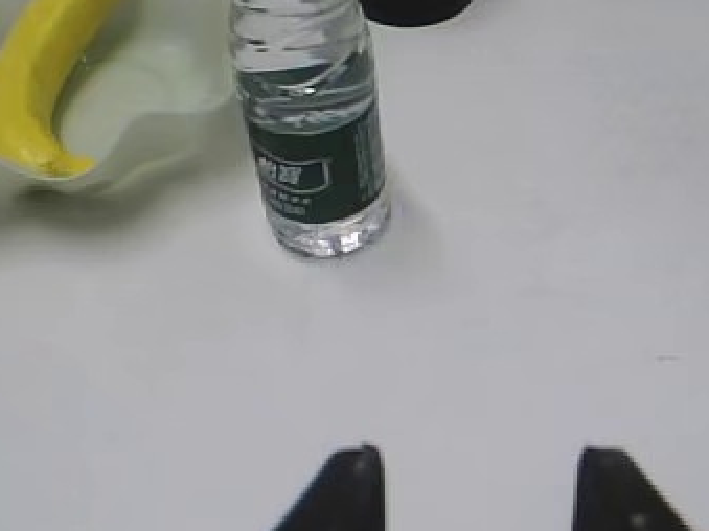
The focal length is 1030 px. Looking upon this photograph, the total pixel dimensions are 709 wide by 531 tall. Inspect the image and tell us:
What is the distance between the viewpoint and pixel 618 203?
0.492m

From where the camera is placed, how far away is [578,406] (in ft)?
1.372

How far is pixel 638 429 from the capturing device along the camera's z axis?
1.338ft

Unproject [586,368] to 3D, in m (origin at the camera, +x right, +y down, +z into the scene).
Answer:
(0.098, 0.044, 0.430)

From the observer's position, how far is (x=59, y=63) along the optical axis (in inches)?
22.16

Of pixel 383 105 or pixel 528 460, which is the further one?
pixel 383 105

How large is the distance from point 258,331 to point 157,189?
0.111 metres

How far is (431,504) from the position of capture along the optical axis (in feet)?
1.299

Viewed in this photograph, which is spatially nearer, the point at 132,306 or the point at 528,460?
the point at 528,460

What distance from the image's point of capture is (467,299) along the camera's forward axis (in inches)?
18.16

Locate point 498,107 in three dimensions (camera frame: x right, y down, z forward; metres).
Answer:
(0.077, -0.085, 0.547)

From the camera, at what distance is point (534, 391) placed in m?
0.425

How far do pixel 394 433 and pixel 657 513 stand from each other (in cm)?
32.4

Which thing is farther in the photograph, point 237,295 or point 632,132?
point 632,132

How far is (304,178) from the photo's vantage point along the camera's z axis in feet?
1.462

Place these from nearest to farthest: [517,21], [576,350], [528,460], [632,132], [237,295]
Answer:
[528,460], [576,350], [237,295], [632,132], [517,21]

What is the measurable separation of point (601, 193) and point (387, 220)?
10.6 cm

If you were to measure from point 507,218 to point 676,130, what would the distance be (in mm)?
109

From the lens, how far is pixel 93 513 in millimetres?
410

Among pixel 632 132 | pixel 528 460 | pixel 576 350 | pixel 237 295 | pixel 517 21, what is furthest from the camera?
pixel 517 21

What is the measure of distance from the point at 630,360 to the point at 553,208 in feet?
0.316

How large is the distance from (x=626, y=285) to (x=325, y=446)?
154mm

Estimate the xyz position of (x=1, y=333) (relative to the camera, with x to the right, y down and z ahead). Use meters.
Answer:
(-0.155, 0.030, 0.476)
